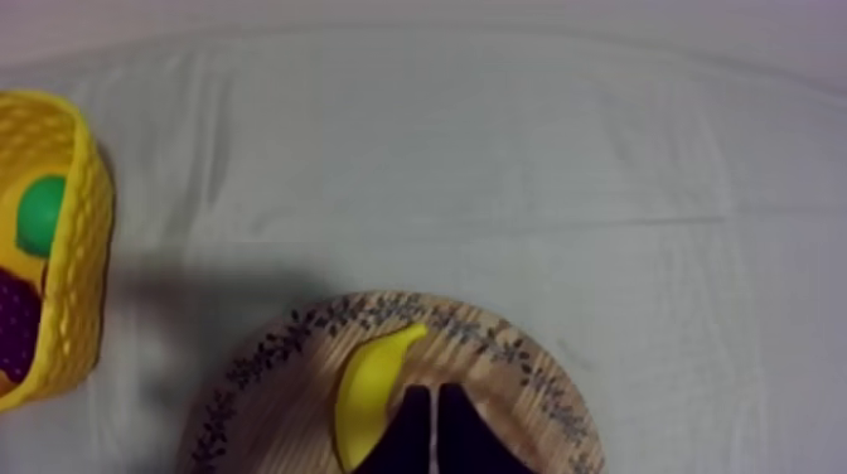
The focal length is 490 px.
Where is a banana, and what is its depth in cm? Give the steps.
Pixel: (371, 391)
Endpoints: (339, 379), (390, 401)
Span in pixels = sqrt((390 - 339)^2 + (401 - 379)^2) = 56 px
True span: about 4.2 cm
Distance from the camera = focal length * true span / span in pixels = 490 * 4.2 / 56 = 36.8 cm
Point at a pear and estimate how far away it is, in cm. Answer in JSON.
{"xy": [40, 214], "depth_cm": 30.1}
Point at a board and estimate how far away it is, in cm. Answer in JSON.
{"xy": [271, 410], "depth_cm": 34.9}
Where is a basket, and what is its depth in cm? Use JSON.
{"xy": [82, 266], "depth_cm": 28.5}
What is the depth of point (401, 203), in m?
0.424
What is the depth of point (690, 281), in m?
0.430
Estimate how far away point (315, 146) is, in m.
0.425
